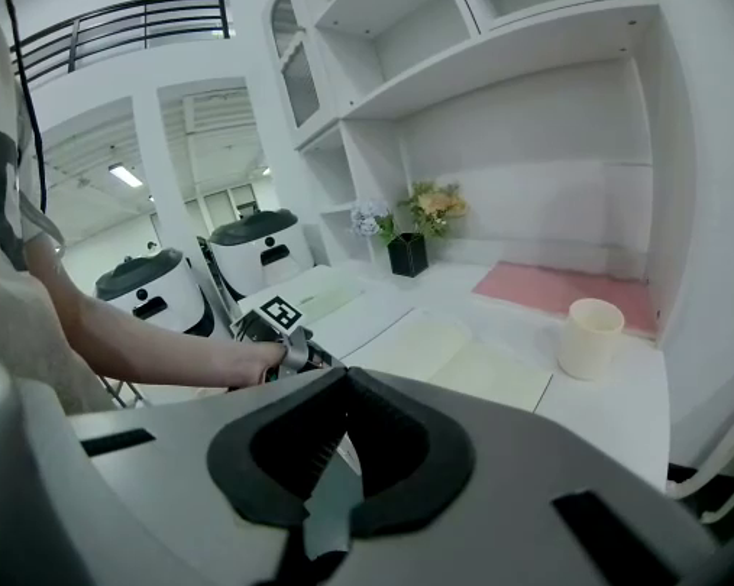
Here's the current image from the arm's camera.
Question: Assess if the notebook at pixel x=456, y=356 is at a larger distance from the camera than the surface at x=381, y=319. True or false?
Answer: false

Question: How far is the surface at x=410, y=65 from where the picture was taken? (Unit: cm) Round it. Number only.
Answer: 45

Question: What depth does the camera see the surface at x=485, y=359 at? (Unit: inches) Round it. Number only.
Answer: 13

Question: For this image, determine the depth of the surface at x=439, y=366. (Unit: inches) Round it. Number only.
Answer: 14

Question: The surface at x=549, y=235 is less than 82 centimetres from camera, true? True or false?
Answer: true

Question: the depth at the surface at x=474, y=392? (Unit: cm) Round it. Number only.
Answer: 29

